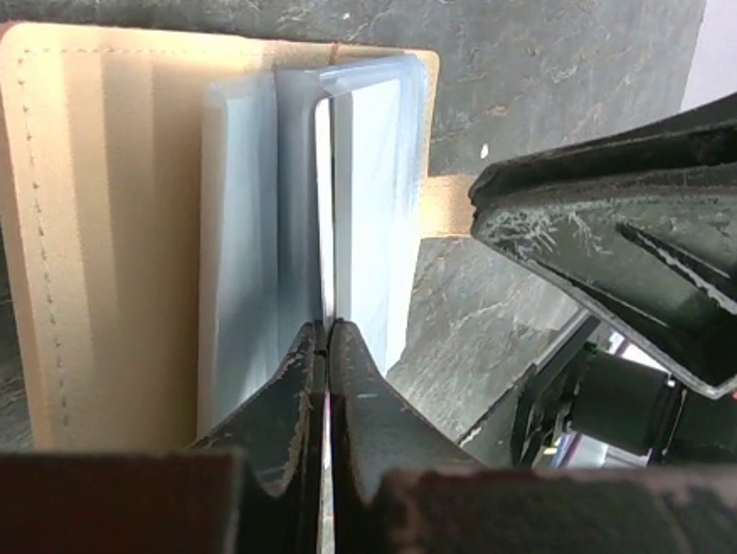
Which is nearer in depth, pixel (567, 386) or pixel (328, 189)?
pixel (328, 189)
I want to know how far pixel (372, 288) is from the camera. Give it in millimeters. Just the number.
168
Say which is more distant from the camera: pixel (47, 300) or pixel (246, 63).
pixel (246, 63)
